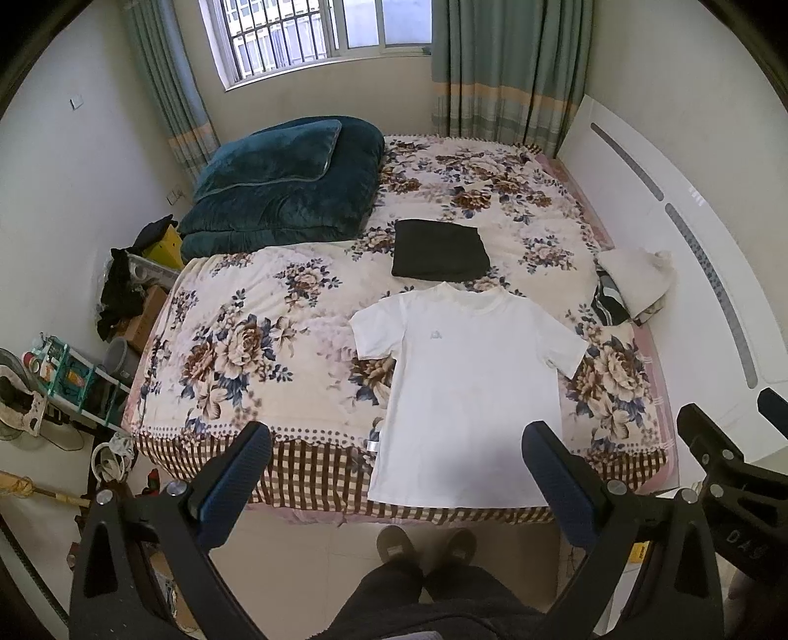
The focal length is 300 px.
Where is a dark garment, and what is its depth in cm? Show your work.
Position in the image: (431, 249)
Opposite edges: (394, 247), (486, 254)
Apparent size = √((486 - 394)² + (254 - 247)²) = 92 px
Real size ≈ 36.7 cm
Distance from the camera = focal length · real size / apparent size = 300 · 36.7 / 92 = 119.7 cm
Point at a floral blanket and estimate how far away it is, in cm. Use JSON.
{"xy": [252, 336], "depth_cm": 101.5}
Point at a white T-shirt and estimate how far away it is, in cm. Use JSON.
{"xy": [477, 358], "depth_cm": 94.1}
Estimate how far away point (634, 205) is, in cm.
103.9
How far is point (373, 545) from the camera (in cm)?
112.4
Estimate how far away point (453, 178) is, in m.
1.424
